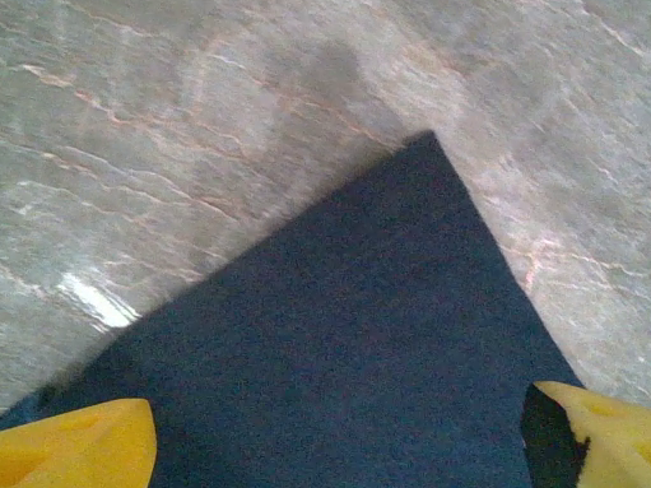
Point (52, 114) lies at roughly 140mm from the camera.
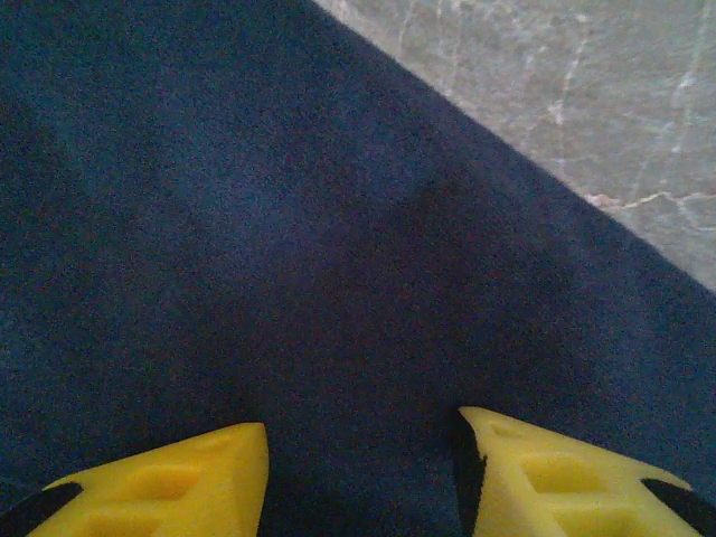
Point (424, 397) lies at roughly 92mm from the camera.
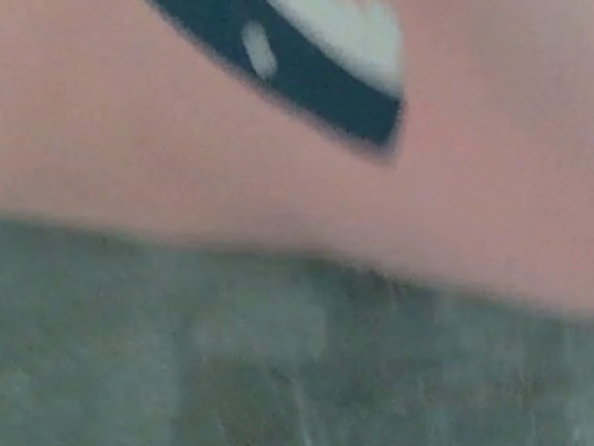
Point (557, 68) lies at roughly 122mm from the camera.
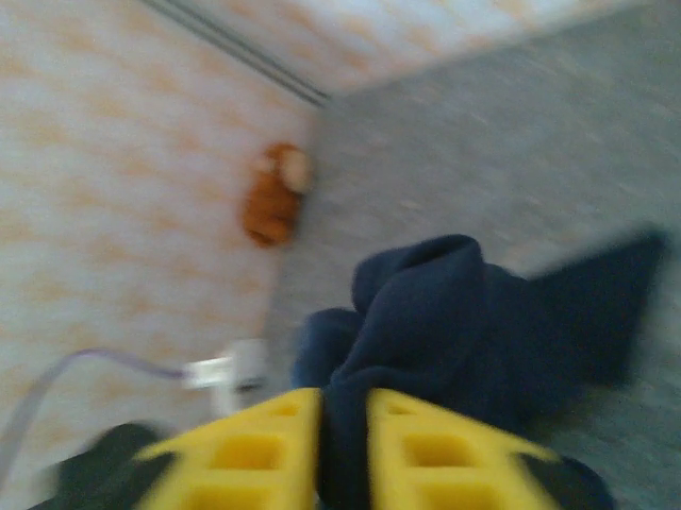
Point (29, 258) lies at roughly 584mm from the camera.
